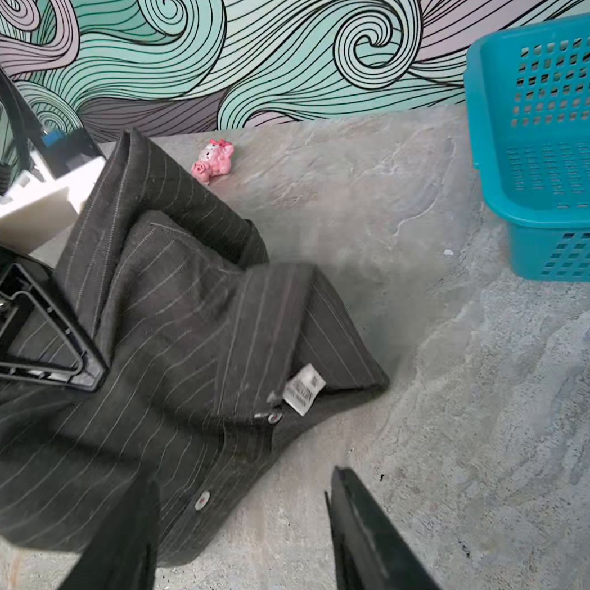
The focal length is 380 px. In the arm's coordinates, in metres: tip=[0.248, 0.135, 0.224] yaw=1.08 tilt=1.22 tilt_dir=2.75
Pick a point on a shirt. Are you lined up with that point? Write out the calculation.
Shirt: at (184, 360)
Spot straight below the gripper: (332, 582)
Gap right in the picture ≈ -0.061 m
Gap up in the picture ≈ 0.097 m
Picture right, in the arm's axes = (cos(yaw), sin(yaw)) = (cos(1.08), sin(1.08)) = (0.471, 0.882)
Picture up, in the arm's axes = (-sin(yaw), cos(yaw)) = (-0.882, 0.471)
Move = gap right × picture right + gap up × picture up = -0.061 × (0.471, 0.882) + 0.097 × (-0.882, 0.471) = (-0.114, -0.008) m
Goal = tip + move = (0.248, 0.135) + (-0.114, -0.008) = (0.134, 0.127) m
Length of the move = √((-0.114)² + (-0.008)²) = 0.114 m
Lined up (within 0.02 m)? 0.114 ≥ 0.02, so no
